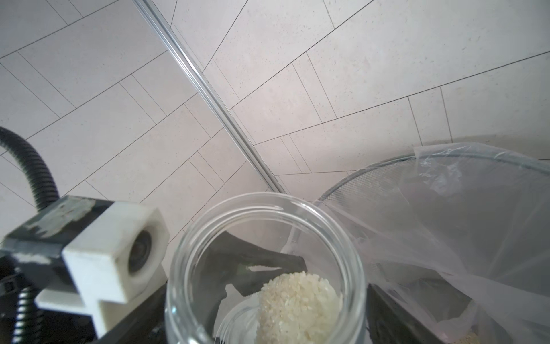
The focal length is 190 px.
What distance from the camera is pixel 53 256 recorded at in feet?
0.267

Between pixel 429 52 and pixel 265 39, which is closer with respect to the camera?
pixel 429 52

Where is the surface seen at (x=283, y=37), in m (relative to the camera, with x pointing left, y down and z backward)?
(-0.032, -0.246, -0.351)

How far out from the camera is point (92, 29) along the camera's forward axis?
1.550 ft

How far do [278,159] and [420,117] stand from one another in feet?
1.304

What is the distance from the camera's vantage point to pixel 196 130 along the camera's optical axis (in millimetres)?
605

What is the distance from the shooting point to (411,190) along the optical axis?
0.853ft

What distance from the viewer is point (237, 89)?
0.527 meters

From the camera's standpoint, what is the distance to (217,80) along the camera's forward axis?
1.816ft

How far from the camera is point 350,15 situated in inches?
10.42

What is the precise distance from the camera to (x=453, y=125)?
0.275m

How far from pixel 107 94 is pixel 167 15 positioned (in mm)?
246

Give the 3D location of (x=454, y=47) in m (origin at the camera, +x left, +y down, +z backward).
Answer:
(-0.220, -0.147, -0.226)

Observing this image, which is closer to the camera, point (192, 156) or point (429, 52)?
point (429, 52)

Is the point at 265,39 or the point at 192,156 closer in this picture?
the point at 265,39

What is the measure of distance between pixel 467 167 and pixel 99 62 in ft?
2.441

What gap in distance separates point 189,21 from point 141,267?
570 millimetres
